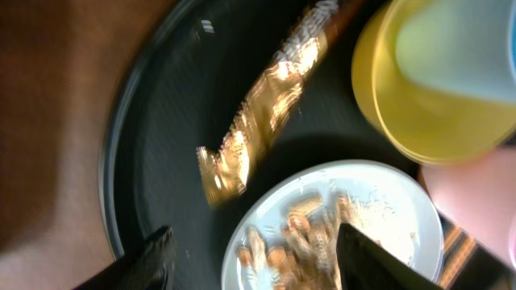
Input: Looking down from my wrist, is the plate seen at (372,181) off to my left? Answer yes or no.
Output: No.
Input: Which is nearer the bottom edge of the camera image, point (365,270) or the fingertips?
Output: Point (365,270).
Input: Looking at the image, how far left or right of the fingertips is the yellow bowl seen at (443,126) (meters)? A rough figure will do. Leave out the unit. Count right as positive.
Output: +0.14
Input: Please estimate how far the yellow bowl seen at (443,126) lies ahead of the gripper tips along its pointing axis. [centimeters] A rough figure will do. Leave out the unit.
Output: 11
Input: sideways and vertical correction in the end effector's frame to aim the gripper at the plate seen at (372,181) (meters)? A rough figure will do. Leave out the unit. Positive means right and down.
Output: (+0.09, +0.04)
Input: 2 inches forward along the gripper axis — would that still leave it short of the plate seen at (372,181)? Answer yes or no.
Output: Yes.
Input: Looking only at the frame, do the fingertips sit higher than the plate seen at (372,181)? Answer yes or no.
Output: No.
